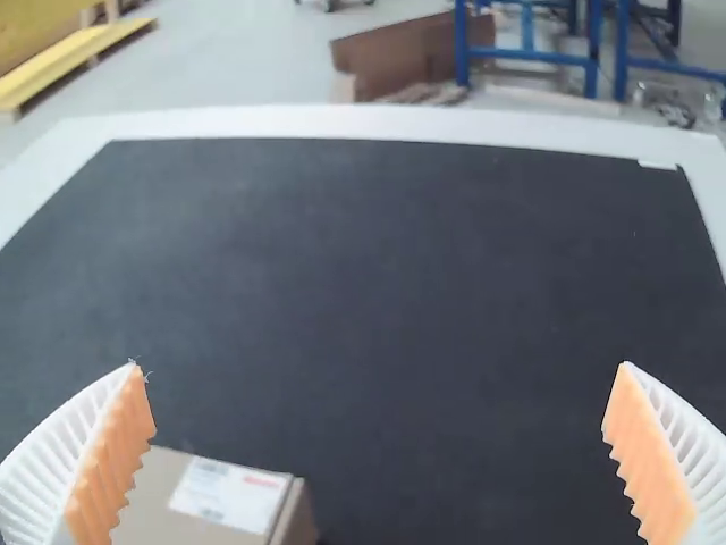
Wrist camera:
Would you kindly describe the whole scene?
Two white, ribbed gripper fingers with orange inner pads are spread apart above a dark surface with a pale border. A brown cardboard box with a white label sits at the lower left, partly out of view. In the background there are blue metal frames, some brown cardboard-like material and a yellow object on a light grey floor.
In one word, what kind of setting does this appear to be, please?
Workshop
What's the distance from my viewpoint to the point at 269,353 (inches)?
about 23.4 in
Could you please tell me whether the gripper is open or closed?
It is open.
